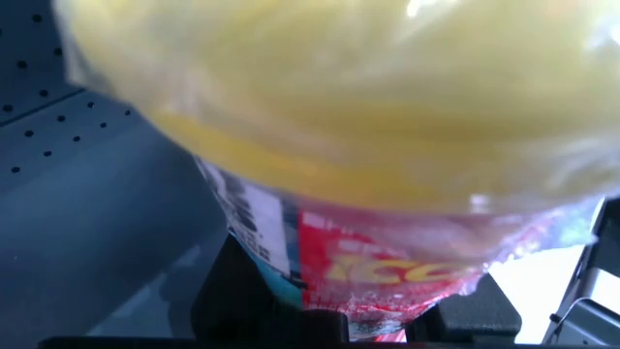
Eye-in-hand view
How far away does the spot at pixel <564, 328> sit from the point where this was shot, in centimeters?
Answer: 36.2 cm
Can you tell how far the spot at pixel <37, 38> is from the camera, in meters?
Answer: 0.225 m
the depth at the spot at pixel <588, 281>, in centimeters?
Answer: 37.3 cm
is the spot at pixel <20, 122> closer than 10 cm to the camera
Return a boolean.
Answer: false
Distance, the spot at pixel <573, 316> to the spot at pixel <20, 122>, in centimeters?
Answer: 57.5 cm
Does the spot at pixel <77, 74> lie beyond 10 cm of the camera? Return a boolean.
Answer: true
